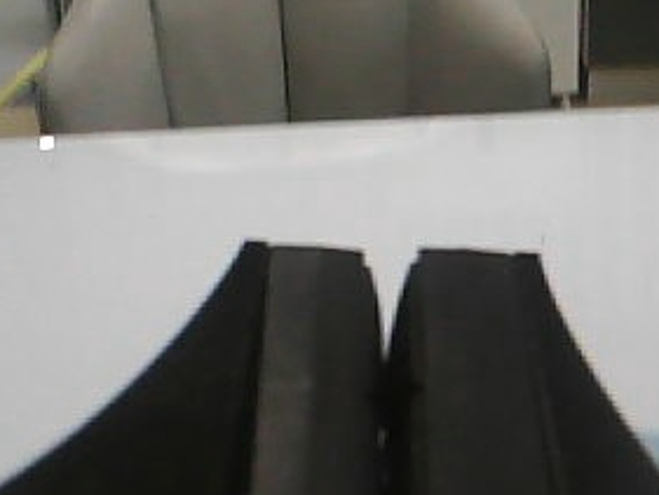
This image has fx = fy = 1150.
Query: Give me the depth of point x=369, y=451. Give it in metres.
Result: 0.088 m
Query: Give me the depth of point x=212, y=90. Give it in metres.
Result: 1.144 m
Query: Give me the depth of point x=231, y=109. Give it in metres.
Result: 1.155 m
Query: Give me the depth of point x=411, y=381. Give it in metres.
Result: 0.095 m
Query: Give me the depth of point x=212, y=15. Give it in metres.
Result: 1.134 m
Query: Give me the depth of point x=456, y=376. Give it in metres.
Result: 0.094 m
